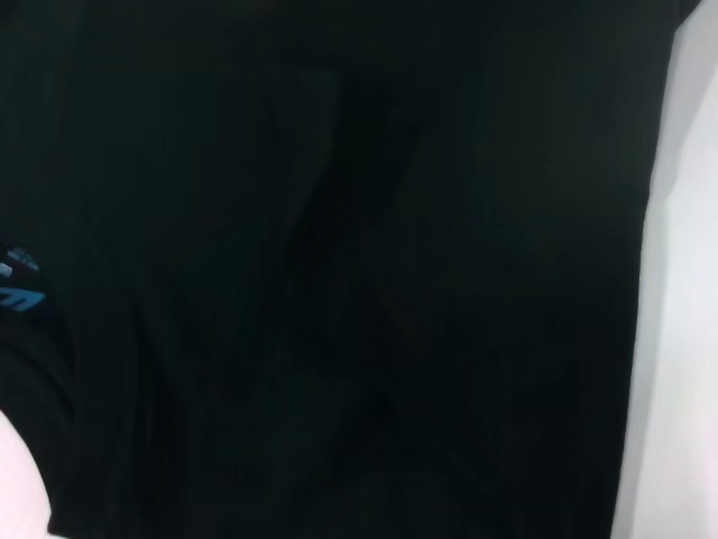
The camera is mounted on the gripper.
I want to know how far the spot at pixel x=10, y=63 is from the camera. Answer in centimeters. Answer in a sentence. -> Seen from the camera, the spot at pixel x=10, y=63 lies at a depth of 30.9 cm.
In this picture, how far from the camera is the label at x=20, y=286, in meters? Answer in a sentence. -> The label at x=20, y=286 appears at a camera distance of 0.286 m.
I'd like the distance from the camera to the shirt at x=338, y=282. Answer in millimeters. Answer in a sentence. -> The distance from the camera to the shirt at x=338, y=282 is 230 mm.
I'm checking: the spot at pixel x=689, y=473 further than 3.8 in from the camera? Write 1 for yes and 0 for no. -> 1
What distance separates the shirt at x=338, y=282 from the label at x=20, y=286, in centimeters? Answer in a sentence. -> distance from the shirt at x=338, y=282 to the label at x=20, y=286 is roughly 14.5 cm
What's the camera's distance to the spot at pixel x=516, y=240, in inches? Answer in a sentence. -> The camera is separated from the spot at pixel x=516, y=240 by 8.2 in.
